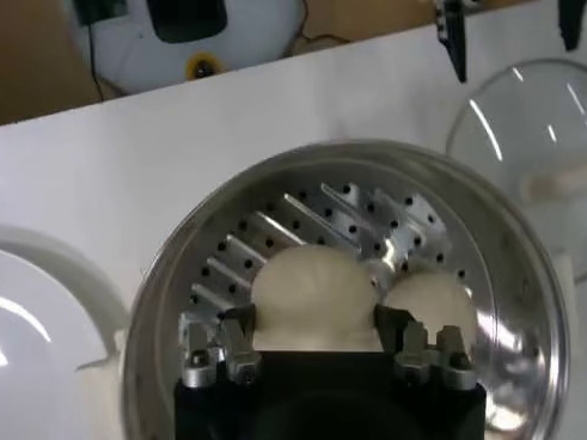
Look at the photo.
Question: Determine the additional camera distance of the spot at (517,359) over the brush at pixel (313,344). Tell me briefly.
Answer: I don't see the brush anywhere in the frame.

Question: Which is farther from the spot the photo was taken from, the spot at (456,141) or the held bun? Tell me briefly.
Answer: I think the spot at (456,141).

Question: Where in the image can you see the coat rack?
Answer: I can't spot any coat rack.

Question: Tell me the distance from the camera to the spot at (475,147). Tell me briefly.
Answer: It's 48.2 centimetres away.

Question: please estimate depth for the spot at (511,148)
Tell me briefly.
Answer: The spot at (511,148) sits about 48.9 centimetres away.

